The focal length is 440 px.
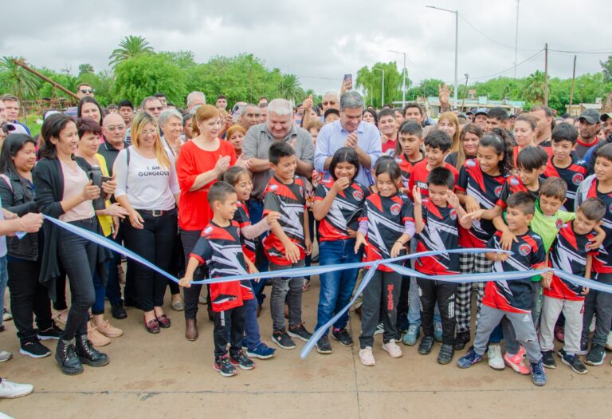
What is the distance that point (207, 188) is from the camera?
4152mm

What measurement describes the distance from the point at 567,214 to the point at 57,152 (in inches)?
163

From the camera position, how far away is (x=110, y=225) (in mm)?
4273

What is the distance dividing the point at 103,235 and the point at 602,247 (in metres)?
4.40

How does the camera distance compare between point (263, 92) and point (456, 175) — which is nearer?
point (456, 175)

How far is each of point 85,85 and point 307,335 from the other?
7095 millimetres

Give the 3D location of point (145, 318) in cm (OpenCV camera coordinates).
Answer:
(-159, 108, 437)

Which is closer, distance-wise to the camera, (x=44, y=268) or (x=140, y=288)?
(x=44, y=268)

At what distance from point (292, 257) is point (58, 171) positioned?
2.01 m

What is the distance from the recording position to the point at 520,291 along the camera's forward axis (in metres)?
3.42

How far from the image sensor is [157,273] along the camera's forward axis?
4.39 meters

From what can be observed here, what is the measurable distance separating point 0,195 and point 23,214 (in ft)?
0.86

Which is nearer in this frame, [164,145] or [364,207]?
[364,207]

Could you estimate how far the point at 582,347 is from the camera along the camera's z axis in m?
3.86

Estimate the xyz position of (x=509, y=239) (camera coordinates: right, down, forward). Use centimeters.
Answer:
(159, 24, 344)

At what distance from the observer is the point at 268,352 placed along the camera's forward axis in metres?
3.79

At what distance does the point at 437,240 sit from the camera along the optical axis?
3.79 m

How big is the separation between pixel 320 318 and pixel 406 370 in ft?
2.77

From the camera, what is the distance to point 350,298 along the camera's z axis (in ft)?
13.9

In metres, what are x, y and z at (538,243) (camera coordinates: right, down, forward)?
(1.80, 0.26, 3.42)

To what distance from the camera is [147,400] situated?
127 inches

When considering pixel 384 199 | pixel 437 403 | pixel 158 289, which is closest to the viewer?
pixel 437 403

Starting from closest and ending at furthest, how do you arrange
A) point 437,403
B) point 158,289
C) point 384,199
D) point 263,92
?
point 437,403 < point 384,199 < point 158,289 < point 263,92
